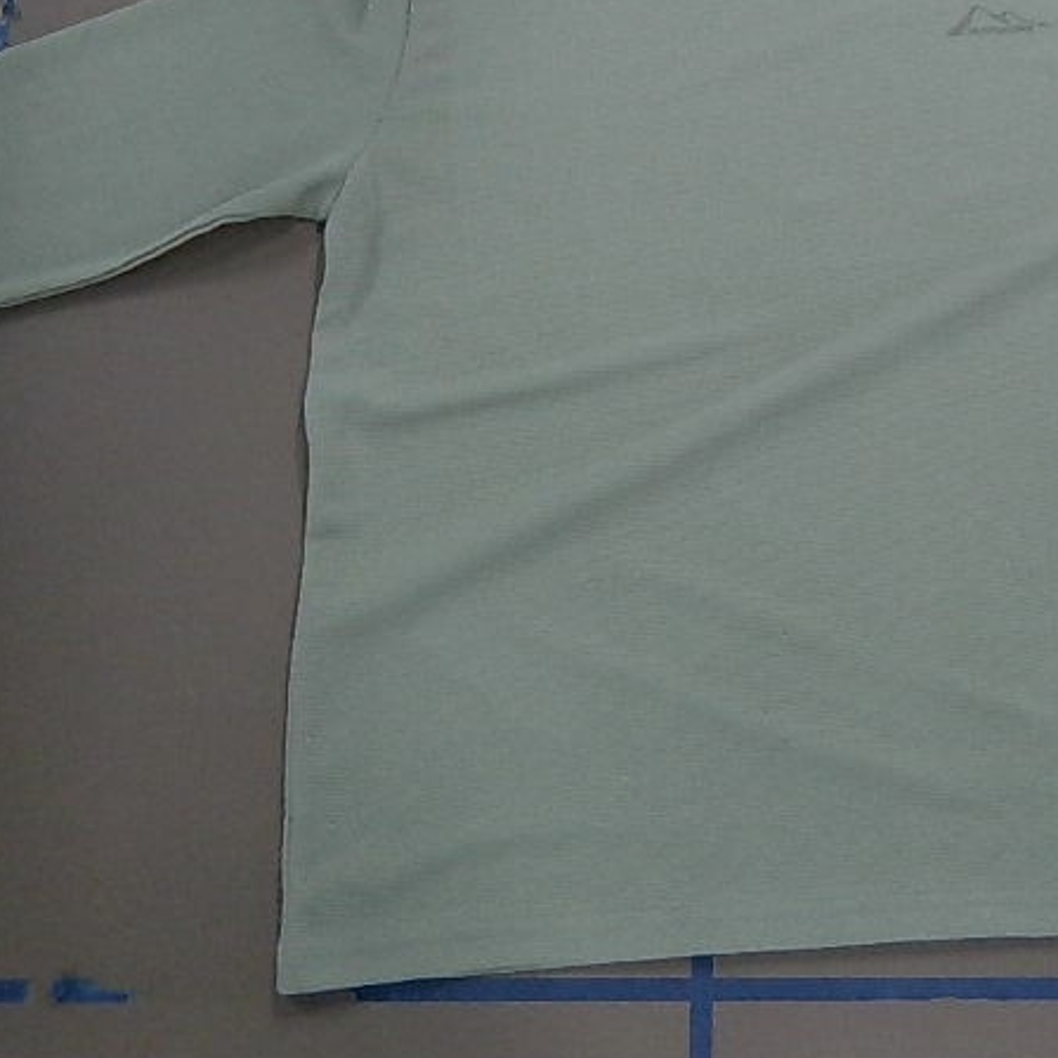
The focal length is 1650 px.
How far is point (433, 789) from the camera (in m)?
0.789
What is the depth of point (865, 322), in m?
0.871
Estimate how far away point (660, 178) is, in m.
0.904
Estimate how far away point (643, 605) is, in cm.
82.0
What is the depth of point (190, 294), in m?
0.885
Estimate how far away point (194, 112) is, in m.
0.918
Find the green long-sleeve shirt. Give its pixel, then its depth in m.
(818, 449), 0.854 m
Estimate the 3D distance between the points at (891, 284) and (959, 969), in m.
0.348
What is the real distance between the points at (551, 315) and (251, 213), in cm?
17.1
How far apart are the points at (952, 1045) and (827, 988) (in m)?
0.062
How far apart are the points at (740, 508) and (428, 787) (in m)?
0.203
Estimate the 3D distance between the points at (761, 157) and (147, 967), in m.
0.509
